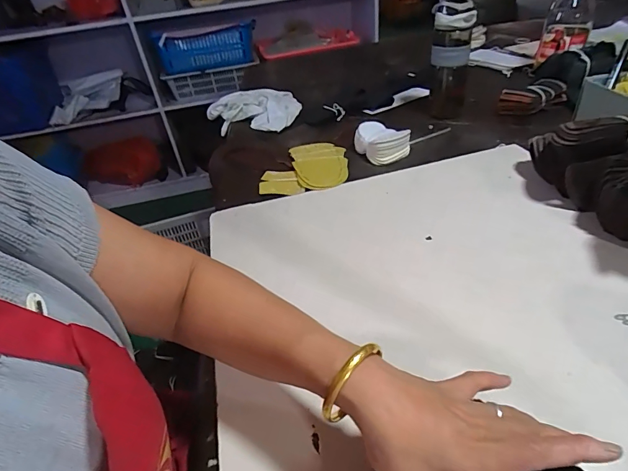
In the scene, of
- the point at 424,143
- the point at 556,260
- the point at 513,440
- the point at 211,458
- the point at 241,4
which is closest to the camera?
the point at 513,440

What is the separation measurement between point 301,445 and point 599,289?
37.6 centimetres

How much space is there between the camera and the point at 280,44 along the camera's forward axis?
2462 mm

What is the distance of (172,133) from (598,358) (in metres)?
2.238

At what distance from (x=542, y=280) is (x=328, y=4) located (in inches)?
83.81

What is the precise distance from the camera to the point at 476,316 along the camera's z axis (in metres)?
0.438

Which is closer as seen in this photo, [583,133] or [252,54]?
[583,133]

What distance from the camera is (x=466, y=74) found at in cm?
120.5

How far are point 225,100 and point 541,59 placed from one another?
33.63 inches

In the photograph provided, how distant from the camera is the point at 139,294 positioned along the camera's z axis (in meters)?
0.301

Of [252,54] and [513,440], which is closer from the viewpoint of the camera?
[513,440]

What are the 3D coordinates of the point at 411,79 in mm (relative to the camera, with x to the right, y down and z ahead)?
(280, -447, 1124)

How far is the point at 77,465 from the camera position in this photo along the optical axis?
19.3cm

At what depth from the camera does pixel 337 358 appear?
0.272 m

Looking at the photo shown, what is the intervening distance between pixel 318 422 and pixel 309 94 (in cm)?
101.7

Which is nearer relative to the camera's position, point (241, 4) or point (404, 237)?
point (404, 237)

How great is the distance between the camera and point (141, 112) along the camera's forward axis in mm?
2170

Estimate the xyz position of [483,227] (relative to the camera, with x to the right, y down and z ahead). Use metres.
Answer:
(0.243, -0.011, 0.555)

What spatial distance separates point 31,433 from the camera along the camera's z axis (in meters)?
0.182

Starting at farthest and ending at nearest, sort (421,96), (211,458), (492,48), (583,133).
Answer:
(492,48), (421,96), (583,133), (211,458)

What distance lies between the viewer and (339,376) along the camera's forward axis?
0.865 ft

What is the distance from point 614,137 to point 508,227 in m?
0.183

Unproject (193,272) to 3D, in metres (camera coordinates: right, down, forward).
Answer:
(-0.104, 0.032, 0.342)
